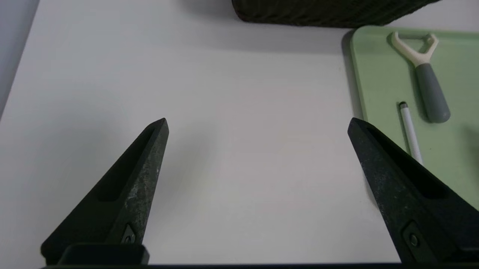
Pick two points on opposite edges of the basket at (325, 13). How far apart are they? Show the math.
Actual span ≈ 22.8 cm
Edges: (236, 14), (407, 14)
Span in the image = 407 − 236 = 171 px
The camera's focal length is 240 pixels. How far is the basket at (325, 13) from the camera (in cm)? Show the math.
Distance from the camera = focal length × actual span / span in the image = 240 × 22.8 / 171 = 32.0 cm
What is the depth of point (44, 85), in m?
0.29
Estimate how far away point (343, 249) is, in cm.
25.9
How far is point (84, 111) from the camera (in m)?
0.28
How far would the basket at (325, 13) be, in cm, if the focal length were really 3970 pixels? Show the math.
Distance from the camera = focal length × actual span / span in the image = 3970 × 22.8 / 171 = 529.3 cm
